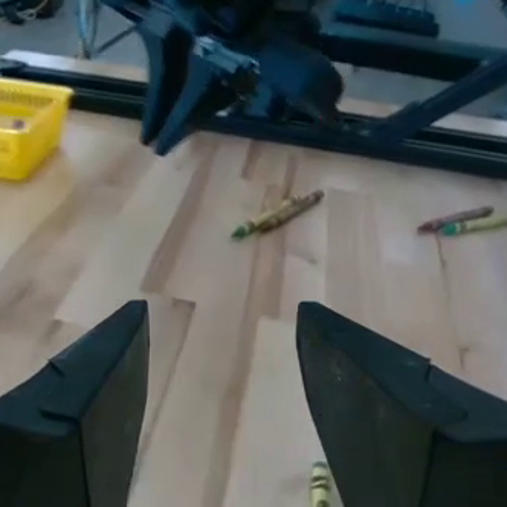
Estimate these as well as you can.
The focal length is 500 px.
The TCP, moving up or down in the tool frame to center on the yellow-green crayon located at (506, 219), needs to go 0.082 metres down.
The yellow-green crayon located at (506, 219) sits 0.444 metres from the gripper's fingertips.
